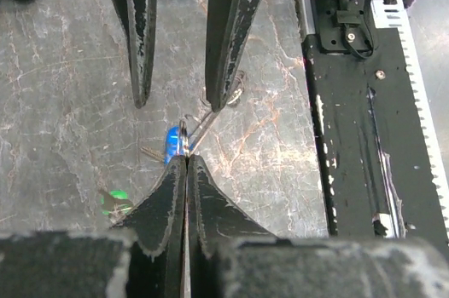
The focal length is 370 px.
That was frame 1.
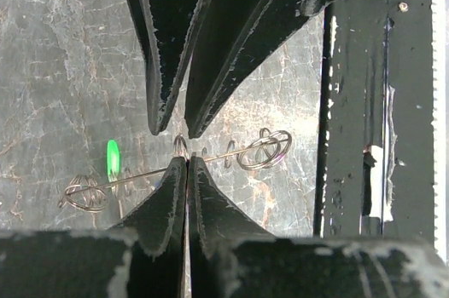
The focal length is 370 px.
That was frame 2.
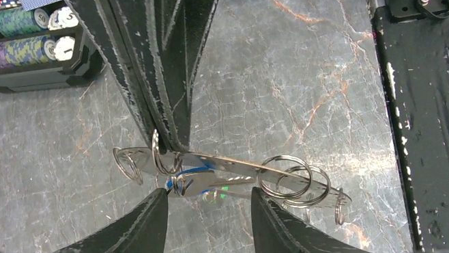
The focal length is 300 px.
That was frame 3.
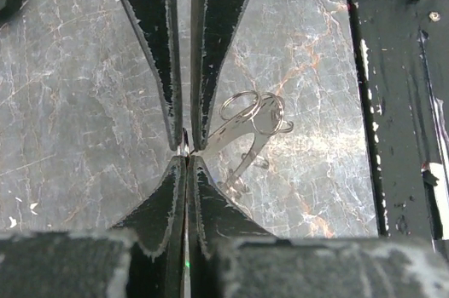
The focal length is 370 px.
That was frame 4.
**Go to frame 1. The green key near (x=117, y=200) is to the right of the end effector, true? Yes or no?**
no

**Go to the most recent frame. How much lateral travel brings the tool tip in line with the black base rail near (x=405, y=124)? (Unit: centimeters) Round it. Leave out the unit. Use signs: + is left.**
-21

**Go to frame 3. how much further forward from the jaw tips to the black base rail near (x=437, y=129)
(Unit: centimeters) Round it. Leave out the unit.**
14

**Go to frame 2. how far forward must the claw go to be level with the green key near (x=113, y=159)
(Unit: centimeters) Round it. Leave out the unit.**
11

